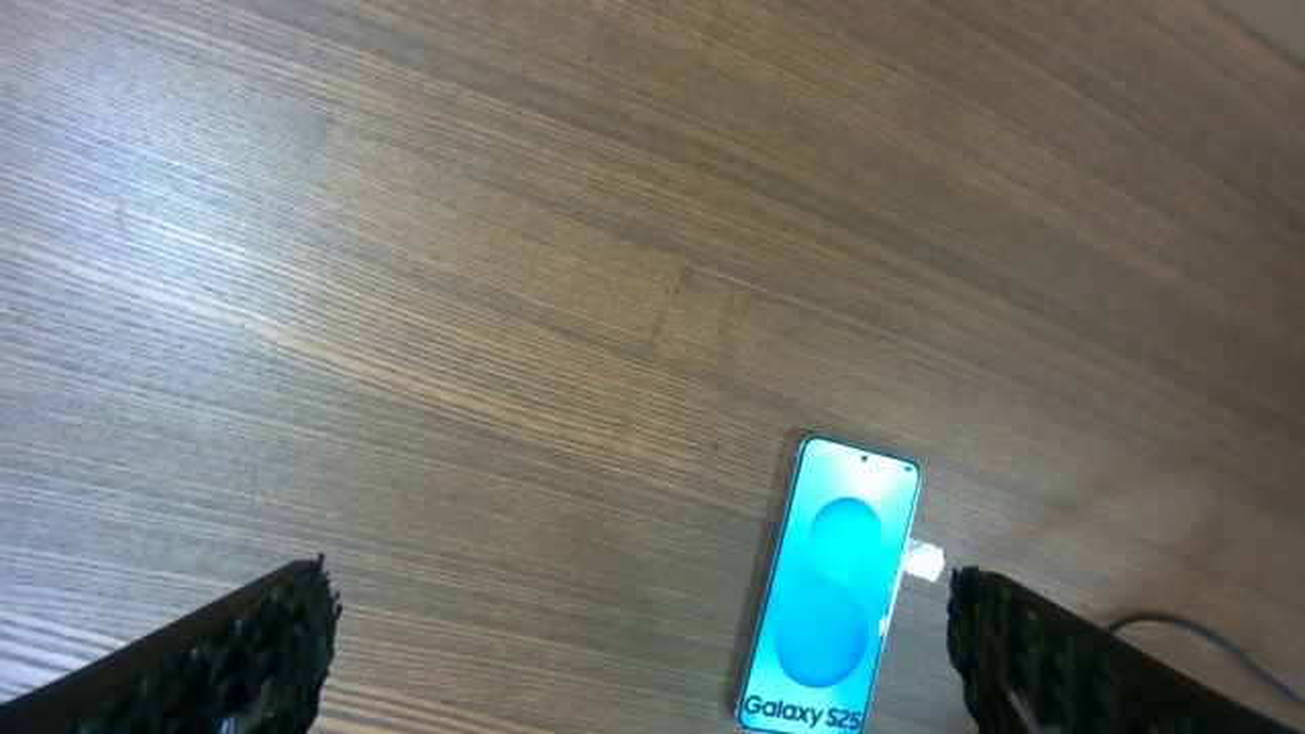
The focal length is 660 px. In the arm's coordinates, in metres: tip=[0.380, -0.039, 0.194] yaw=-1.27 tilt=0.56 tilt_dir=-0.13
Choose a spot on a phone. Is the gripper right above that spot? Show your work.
Phone: at (853, 492)
Spot straight below the gripper: (531, 464)
Offset right in the image ~ 0.159 m
Offset up in the image ~ -0.016 m
Image right, in the arm's axes = (cos(yaw), sin(yaw)) = (cos(-1.27), sin(-1.27)) = (0.296, -0.955)
Image up, in the arm's axes = (-sin(yaw), cos(yaw)) = (0.955, 0.296)
Move = offset right * image right + offset up * image up = 0.159 * (0.296, -0.955) + (-0.016) * (0.955, 0.296) = (0.032, -0.157) m
Goal = tip + move = (0.380, -0.039) + (0.032, -0.157) = (0.412, -0.196) m
Distance to move = sqrt(0.032**2 + (-0.157)**2) = 0.160 m
Lined up (within 0.02 m)? 0.160 >= 0.02, so no
